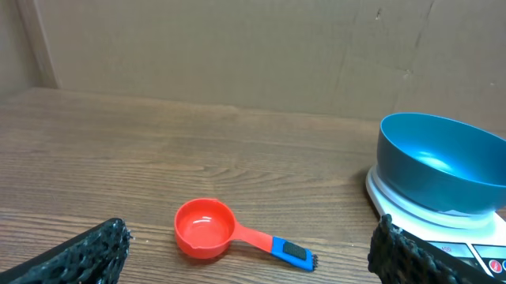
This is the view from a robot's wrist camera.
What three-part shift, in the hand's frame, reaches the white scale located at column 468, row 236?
Right: 9.7 in; down: 6.0 in; forward: 5.6 in
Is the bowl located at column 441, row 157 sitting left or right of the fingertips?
Right
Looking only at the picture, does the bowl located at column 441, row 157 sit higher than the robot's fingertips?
Yes
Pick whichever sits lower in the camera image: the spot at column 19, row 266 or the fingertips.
The spot at column 19, row 266
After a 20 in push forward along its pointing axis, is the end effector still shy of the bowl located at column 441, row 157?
No
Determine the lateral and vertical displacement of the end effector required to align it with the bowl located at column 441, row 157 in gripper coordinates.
Right: 11.1 in; down: 4.5 in
